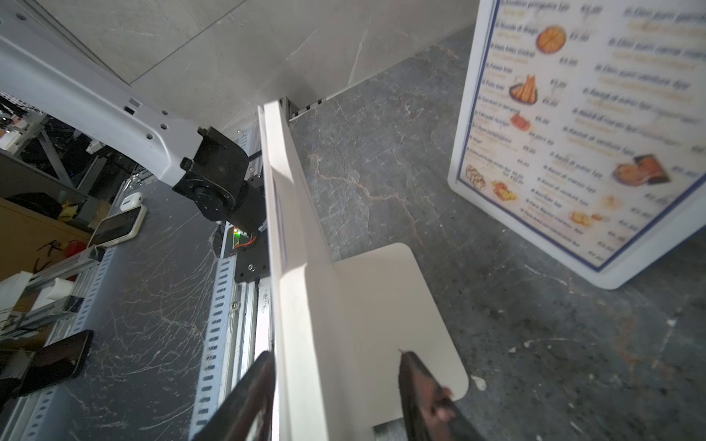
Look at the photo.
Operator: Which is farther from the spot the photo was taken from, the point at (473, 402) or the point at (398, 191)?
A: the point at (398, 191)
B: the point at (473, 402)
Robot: A: the point at (398, 191)
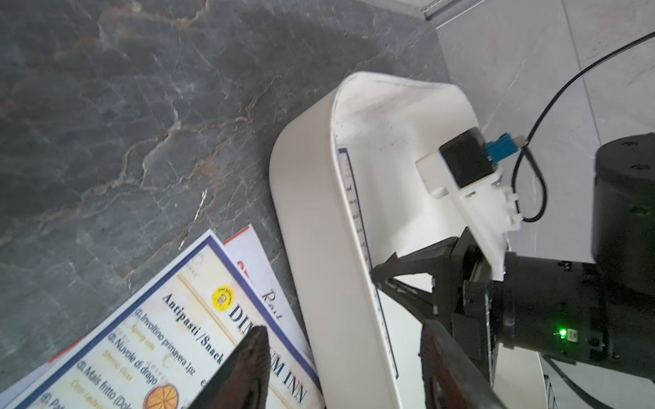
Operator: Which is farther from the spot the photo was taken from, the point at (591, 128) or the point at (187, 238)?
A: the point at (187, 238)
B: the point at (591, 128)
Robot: B: the point at (591, 128)
